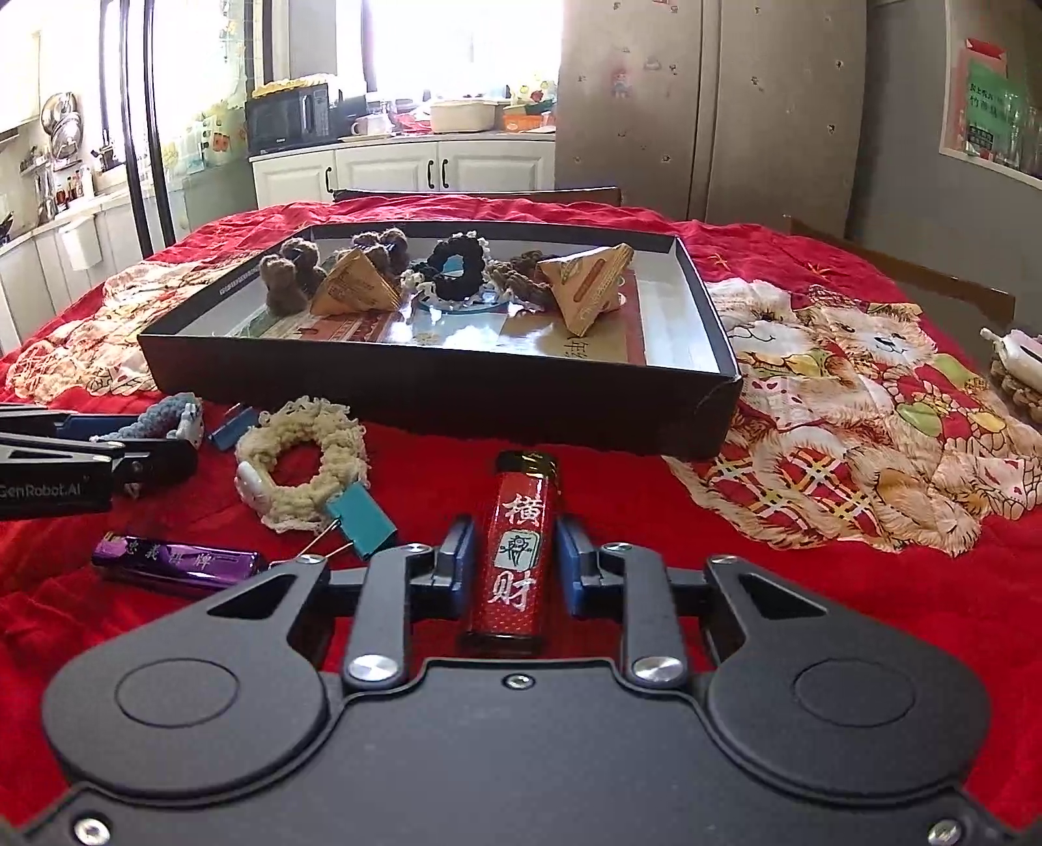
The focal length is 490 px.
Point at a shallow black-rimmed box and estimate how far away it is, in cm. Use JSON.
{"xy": [671, 403], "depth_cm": 18.5}
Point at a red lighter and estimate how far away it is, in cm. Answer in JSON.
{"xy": [505, 624], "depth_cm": 10.6}
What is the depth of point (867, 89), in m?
0.941
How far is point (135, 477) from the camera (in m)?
0.152
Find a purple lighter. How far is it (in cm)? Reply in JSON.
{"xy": [175, 568], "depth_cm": 13.5}
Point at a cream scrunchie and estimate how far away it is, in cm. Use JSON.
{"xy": [320, 421], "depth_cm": 19.7}
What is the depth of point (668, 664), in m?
0.057
